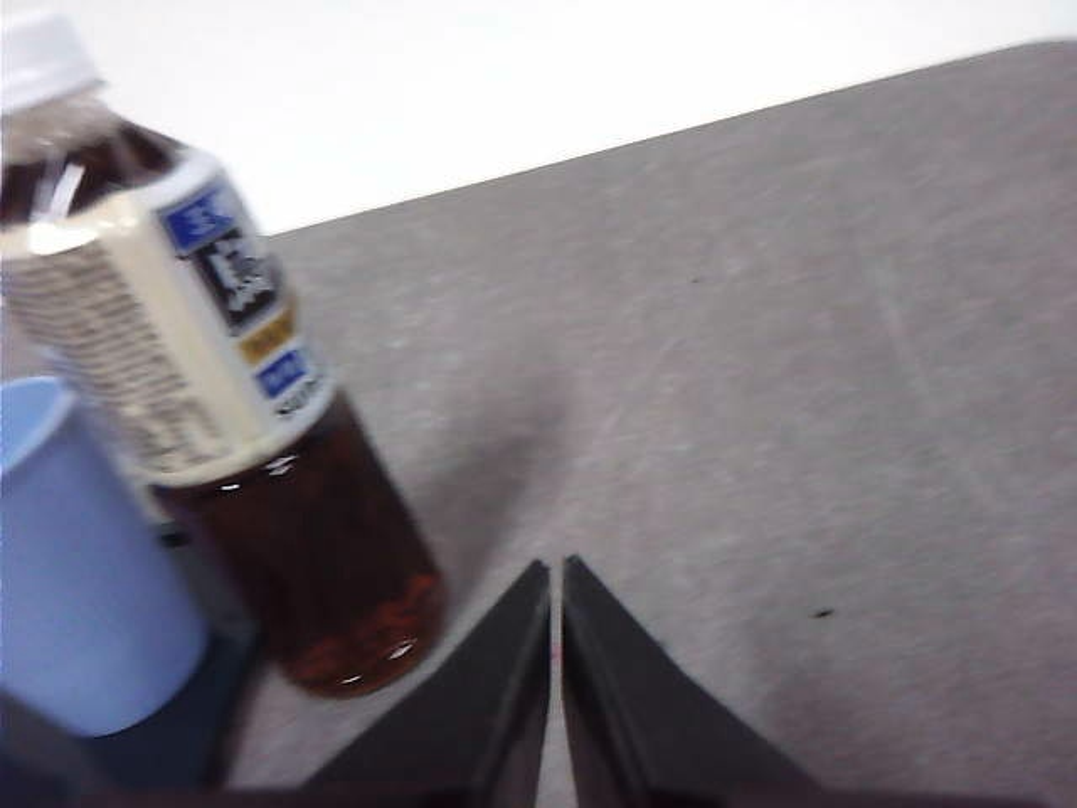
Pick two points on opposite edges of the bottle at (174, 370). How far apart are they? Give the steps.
True span ≈ 6.1 cm
Edge pixels: (101, 427), (287, 285)
Apparent span = √((287 − 101)² + (427 − 285)²) = 234 px
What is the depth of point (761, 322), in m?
0.382
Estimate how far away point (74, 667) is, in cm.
24.6
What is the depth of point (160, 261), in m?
0.173
